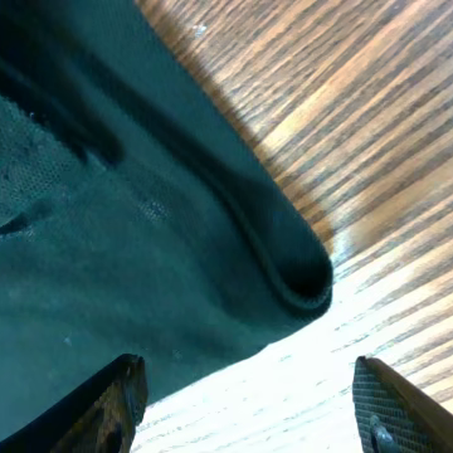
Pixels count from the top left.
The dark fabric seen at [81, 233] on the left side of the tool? Yes.
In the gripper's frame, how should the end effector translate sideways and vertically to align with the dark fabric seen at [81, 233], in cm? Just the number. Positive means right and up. -4.6, 2.3
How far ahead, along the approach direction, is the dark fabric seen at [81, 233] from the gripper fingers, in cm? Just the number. 2.7
